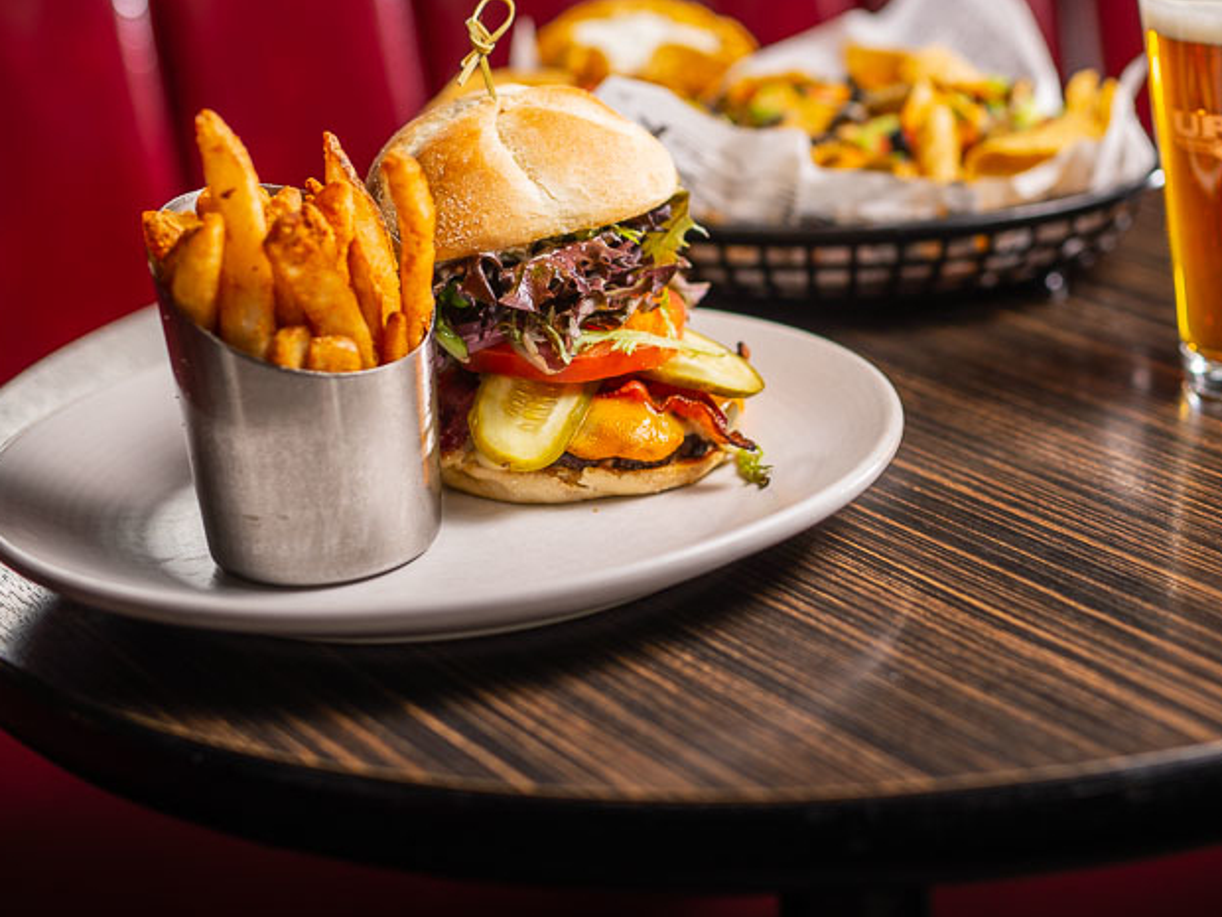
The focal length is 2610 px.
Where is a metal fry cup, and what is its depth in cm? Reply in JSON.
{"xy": [306, 458], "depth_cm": 72.5}
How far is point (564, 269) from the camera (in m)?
0.805
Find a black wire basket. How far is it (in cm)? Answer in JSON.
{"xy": [913, 253], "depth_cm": 95.1}
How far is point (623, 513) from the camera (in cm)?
79.4
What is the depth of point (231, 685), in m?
0.717
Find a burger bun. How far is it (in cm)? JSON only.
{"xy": [529, 168], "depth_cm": 81.8}
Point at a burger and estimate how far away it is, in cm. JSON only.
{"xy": [568, 306], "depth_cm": 80.6}
